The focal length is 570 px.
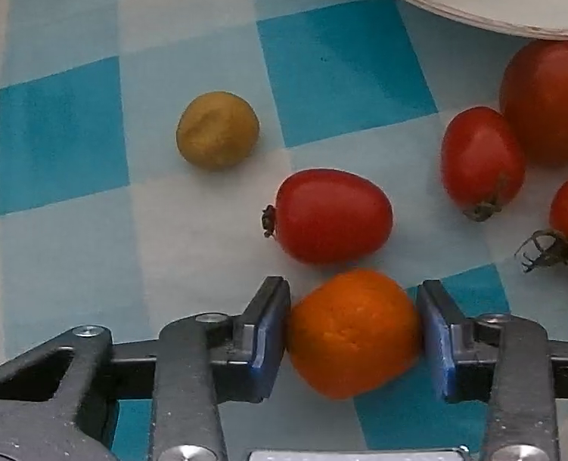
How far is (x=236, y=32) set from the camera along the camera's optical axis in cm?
21.0

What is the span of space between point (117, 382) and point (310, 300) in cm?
5.5

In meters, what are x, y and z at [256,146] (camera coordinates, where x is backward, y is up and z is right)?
(-0.195, 0.029, -0.010)

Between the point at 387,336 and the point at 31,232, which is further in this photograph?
the point at 31,232

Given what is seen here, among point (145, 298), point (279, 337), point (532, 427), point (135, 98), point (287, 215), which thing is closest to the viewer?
point (532, 427)

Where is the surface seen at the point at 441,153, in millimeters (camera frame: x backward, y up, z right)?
(-175, 24, 50)

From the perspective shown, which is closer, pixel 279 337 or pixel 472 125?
pixel 279 337

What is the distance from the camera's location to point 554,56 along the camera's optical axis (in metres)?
0.157

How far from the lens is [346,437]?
16.3cm

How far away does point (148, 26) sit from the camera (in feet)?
0.706

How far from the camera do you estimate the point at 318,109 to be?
0.647 ft

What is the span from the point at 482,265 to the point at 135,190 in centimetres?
12.0

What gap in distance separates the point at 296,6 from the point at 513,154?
0.105 m

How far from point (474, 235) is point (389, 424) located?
6.7 cm

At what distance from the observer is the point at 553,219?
0.537 feet

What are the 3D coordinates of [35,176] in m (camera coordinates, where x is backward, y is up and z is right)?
(-0.198, 0.018, -0.094)

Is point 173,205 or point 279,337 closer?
point 279,337

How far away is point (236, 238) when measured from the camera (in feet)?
0.607

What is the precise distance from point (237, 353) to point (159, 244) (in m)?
0.085

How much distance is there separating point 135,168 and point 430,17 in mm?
127

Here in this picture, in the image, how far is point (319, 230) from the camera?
0.160 meters

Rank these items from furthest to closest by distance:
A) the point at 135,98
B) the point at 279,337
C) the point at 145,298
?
1. the point at 135,98
2. the point at 145,298
3. the point at 279,337

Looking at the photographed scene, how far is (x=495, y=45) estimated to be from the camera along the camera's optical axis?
19.9 cm
